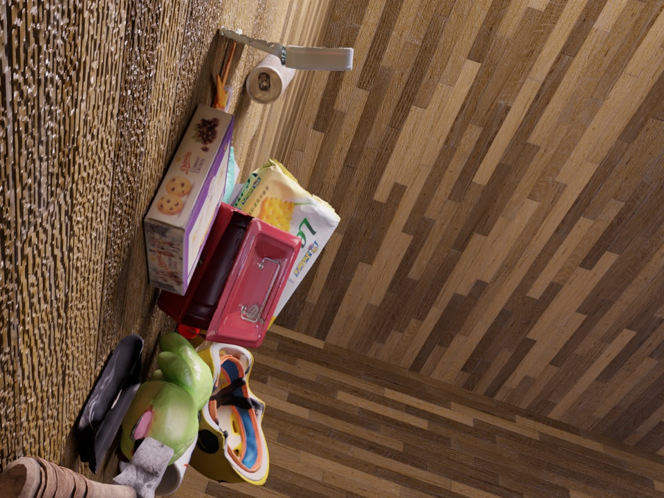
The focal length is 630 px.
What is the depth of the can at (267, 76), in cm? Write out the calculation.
Edge pixels: (279, 59), (251, 99)
Actual size ~ 7.2 cm
Size in pixels = sqrt((279 - 251)**2 + (99 - 59)**2) = 49 px
Distance = focal length * actual size / size in pixels = 630 * 7.2 / 49 = 92.6 cm
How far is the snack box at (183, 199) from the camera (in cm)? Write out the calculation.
Edge pixels: (221, 110), (152, 286)
Actual size ~ 19.4 cm
Size in pixels = sqrt((221 - 152)**2 + (286 - 110)**2) = 189 px
Distance = focal length * actual size / size in pixels = 630 * 19.4 / 189 = 64.7 cm
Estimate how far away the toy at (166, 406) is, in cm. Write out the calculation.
Edge pixels: (181, 335), (124, 461)
Actual size ~ 18.2 cm
Size in pixels = sqrt((181 - 124)**2 + (461 - 335)**2) = 138 px
Distance = focal length * actual size / size in pixels = 630 * 18.2 / 138 = 83.1 cm
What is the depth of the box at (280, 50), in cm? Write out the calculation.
Edge pixels: (221, 35), (353, 56)
Actual size ~ 14.5 cm
Size in pixels = sqrt((353 - 221)**2 + (56 - 35)**2) = 134 px
Distance = focal length * actual size / size in pixels = 630 * 14.5 / 134 = 68.2 cm
